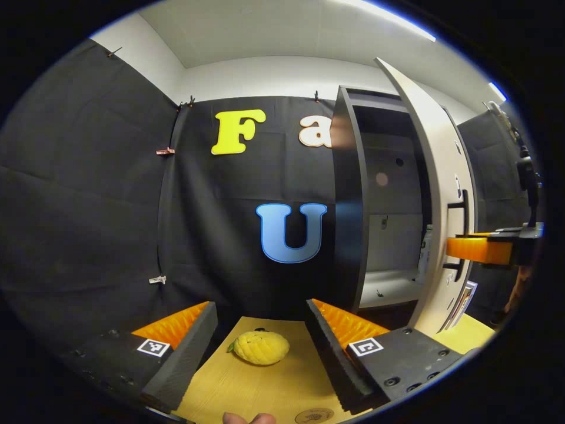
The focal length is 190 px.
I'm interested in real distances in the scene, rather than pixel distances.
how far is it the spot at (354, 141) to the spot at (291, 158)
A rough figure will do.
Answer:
52 cm
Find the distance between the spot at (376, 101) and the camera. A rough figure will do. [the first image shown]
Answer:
42 cm
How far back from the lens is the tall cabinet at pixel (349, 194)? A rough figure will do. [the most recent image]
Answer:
48 cm
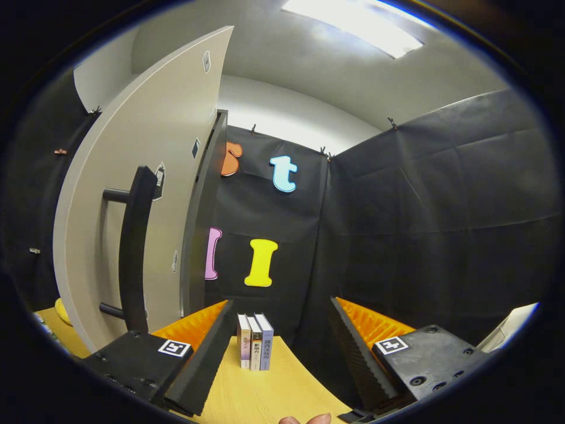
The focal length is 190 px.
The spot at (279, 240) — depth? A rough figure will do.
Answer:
108 cm
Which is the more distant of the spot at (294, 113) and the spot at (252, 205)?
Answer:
the spot at (294, 113)
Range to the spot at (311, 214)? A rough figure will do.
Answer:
119 cm
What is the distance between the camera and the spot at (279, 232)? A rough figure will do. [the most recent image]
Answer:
109 cm
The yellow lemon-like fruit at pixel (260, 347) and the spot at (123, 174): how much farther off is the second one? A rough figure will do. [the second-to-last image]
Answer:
11 cm
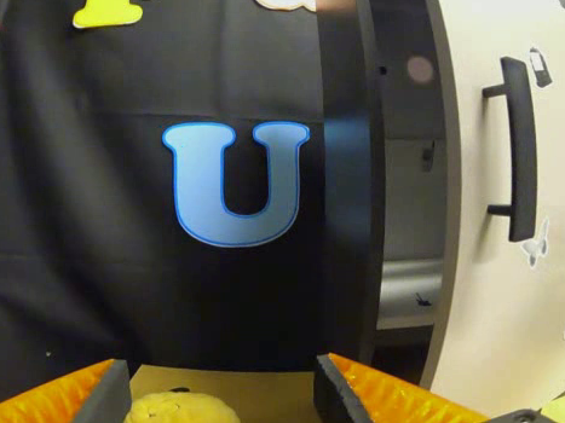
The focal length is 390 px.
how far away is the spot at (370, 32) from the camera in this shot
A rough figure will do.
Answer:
37 cm
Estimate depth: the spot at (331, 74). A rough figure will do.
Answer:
57 cm
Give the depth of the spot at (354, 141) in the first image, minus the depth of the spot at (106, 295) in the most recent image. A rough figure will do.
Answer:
-40 cm
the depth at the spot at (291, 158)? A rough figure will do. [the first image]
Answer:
89 cm
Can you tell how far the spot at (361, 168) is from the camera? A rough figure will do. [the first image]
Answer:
38 cm
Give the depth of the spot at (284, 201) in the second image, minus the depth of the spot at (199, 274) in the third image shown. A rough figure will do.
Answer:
31 cm
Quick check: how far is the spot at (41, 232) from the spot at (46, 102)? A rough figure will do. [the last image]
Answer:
35 cm
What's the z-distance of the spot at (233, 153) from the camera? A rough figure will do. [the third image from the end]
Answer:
88 cm
